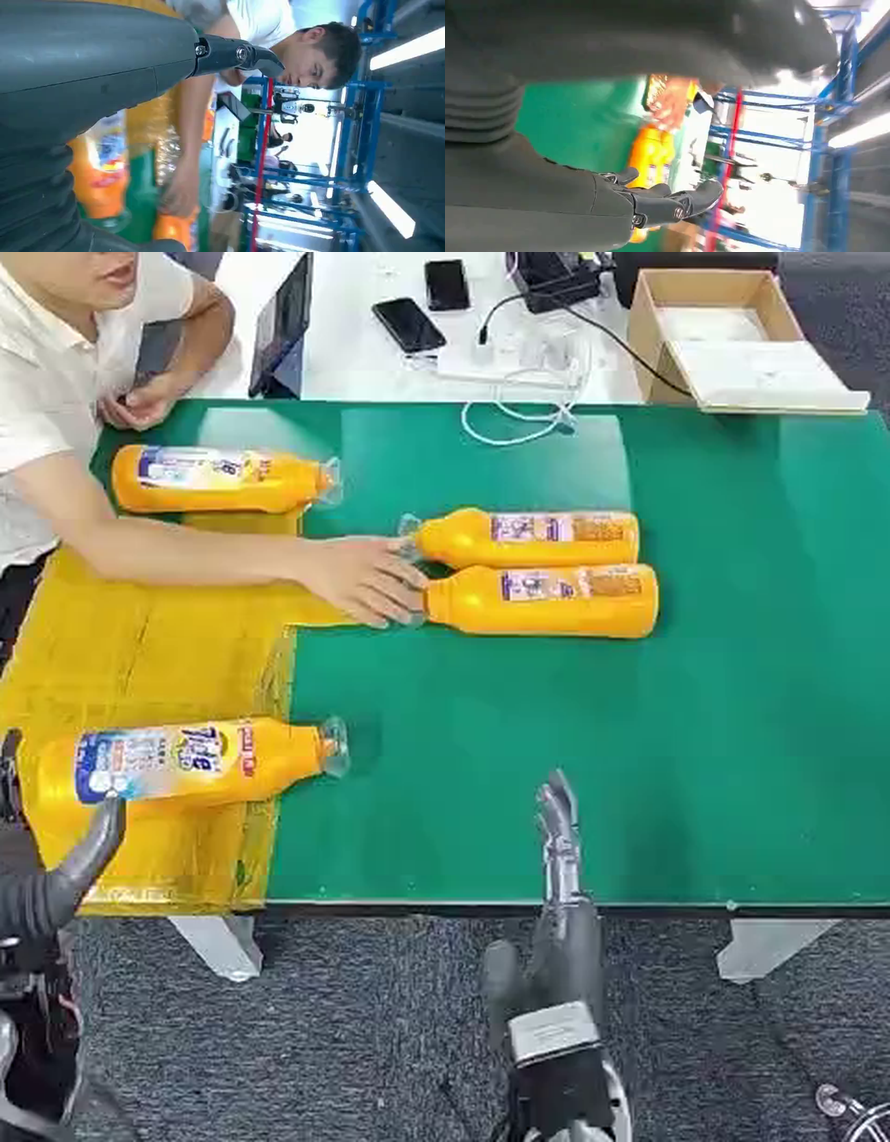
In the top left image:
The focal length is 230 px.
What's the extra depth of the spot at pixel column 214, row 214 beyond the spot at pixel column 158, row 140?
around 44.5 cm

What's the extra depth of the spot at pixel column 229, row 205 beyond the spot at pixel column 203, row 205?
around 23.0 cm

Depth of the spot at pixel column 225, row 99 from the viewer?
around 91.5 cm

From the camera, how far is the spot at pixel column 226, row 114?
around 101.9 cm

